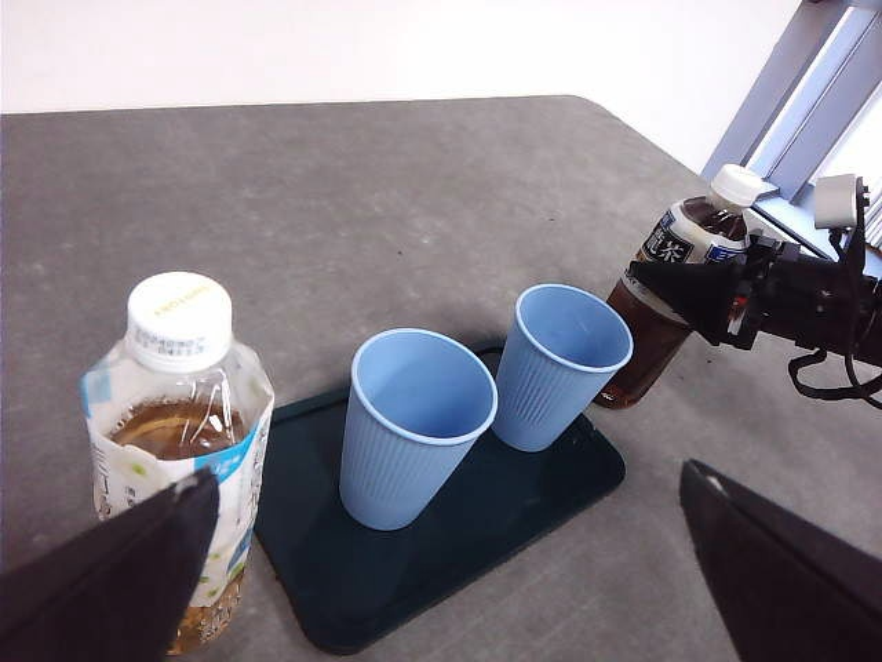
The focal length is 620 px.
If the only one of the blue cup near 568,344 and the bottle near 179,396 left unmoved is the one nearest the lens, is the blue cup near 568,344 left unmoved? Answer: no
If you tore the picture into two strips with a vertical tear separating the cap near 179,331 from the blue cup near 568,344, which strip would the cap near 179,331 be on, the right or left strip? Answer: left
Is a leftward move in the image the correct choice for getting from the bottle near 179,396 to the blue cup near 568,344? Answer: no
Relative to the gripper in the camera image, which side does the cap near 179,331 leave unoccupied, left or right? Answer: right
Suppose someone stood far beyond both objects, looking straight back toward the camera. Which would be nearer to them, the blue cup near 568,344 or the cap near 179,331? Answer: the blue cup
